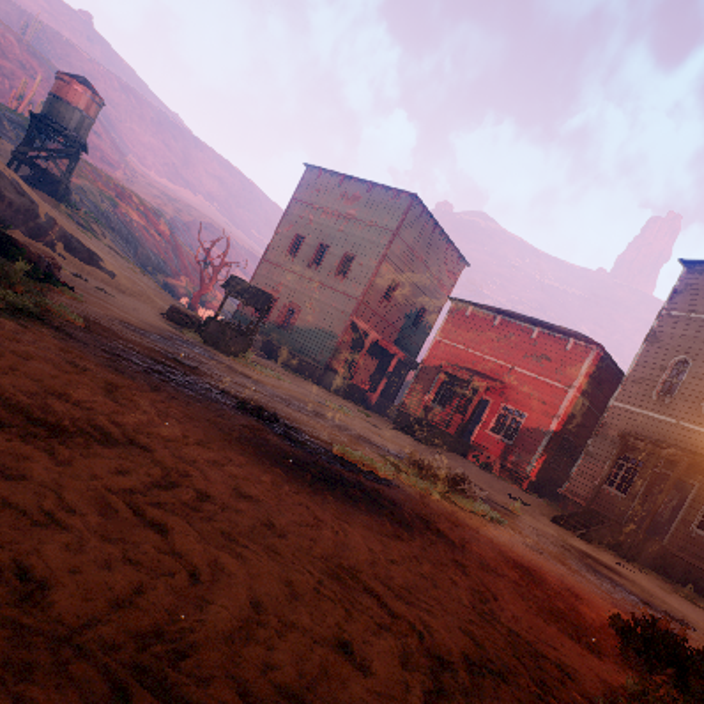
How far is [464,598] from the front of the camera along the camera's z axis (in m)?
4.20

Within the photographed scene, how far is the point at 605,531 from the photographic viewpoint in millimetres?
16566

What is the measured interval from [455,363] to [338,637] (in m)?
25.8

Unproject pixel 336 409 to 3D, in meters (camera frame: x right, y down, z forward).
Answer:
(-0.43, 1.71, 16.37)

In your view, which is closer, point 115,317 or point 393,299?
point 115,317

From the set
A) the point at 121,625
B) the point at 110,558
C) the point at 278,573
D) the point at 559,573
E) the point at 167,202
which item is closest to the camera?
the point at 121,625

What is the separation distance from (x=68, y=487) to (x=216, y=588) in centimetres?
94

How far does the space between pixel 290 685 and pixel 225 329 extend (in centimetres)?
1717

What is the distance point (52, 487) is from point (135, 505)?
16.5 inches

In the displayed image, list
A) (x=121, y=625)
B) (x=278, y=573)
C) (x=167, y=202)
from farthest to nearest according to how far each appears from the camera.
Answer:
(x=167, y=202) → (x=278, y=573) → (x=121, y=625)

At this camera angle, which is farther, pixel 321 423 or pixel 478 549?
pixel 321 423

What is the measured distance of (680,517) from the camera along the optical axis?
17.4 m

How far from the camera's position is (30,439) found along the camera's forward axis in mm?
3235

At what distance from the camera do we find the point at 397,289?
32.6 m

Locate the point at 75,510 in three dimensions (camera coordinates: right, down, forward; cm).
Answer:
(-130, 75, 263)

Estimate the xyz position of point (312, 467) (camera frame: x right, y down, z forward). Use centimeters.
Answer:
(-47, 138, 656)

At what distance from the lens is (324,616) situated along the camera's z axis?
276 cm

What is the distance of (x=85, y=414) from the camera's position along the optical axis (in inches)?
167

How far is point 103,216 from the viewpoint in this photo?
47.0 meters

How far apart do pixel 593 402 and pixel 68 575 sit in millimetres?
26023

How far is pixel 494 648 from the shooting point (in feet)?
11.5

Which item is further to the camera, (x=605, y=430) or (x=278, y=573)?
(x=605, y=430)

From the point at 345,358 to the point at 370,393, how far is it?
2.40m
